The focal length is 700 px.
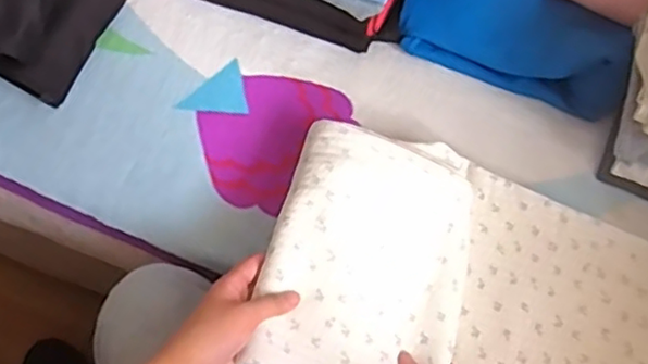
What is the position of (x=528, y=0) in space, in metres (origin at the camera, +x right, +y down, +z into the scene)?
(0.221, -0.197, 0.744)

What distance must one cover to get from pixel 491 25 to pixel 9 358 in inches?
30.51

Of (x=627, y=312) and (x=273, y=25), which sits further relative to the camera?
(x=273, y=25)

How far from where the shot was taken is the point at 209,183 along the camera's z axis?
0.69 m

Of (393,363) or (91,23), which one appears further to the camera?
(91,23)

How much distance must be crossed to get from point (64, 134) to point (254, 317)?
32.1cm

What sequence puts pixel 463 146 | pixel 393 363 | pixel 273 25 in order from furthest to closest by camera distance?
pixel 273 25 → pixel 463 146 → pixel 393 363

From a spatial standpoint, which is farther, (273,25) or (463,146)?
(273,25)

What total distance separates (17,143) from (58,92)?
66 mm

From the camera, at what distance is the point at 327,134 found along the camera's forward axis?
2.126ft

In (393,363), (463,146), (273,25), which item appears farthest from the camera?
(273,25)

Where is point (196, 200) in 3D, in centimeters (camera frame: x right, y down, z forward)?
(-12.5, 1.7, 68.1)

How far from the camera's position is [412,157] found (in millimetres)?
638

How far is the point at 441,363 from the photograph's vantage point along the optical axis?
592 millimetres

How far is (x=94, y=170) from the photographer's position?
0.70 m

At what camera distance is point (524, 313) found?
0.63 metres

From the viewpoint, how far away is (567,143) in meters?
0.72

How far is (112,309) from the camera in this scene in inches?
23.67

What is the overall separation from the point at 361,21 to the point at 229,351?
0.37m

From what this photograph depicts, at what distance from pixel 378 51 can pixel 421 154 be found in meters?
0.17

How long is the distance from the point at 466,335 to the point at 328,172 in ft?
0.62

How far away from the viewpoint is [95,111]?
72.3 cm

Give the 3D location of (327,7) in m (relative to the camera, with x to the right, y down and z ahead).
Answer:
(0.004, -0.186, 0.727)
